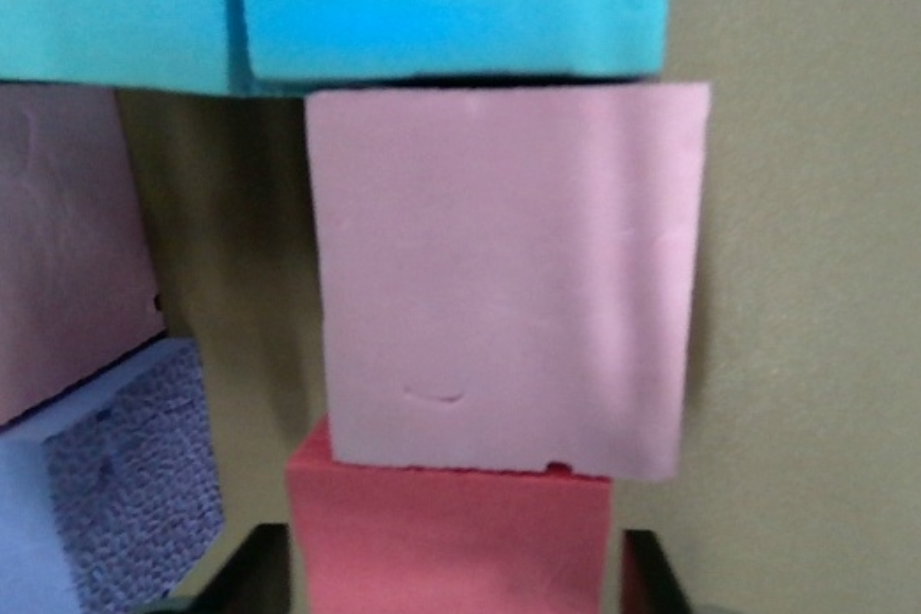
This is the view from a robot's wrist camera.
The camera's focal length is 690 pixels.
Lining the jaws up with the purple block seen at (73, 516) requires a translation of 3 inches left and 1 inch up.
From where the picture was taken, the purple block seen at (73, 516) is about 5 inches away.
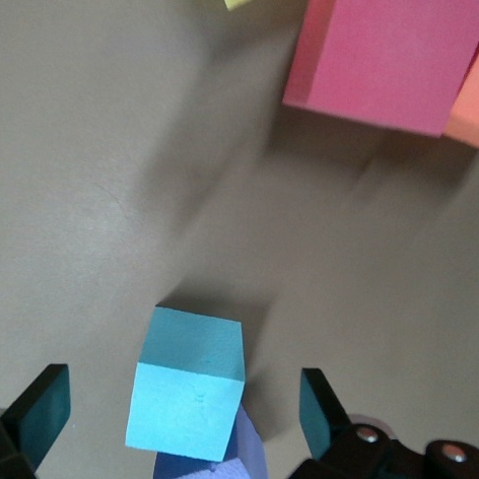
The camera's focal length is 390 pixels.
Lining the jaws up with the pink block seen at (384, 58) requires a translation of 3 inches right and 5 inches up.
From where the picture was taken, the pink block seen at (384, 58) is about 6 inches away.
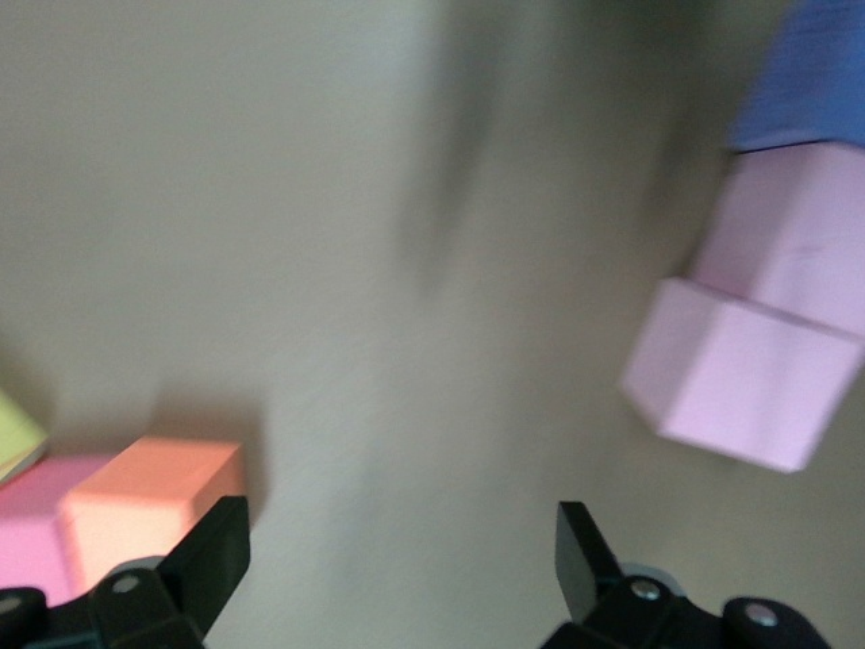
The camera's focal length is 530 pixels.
Lining the jaws up with the pink cube seen at (31, 544) requires a translation of 7 inches left and 2 inches down.
From where the picture was taken, the pink cube seen at (31, 544) is about 10 inches away.
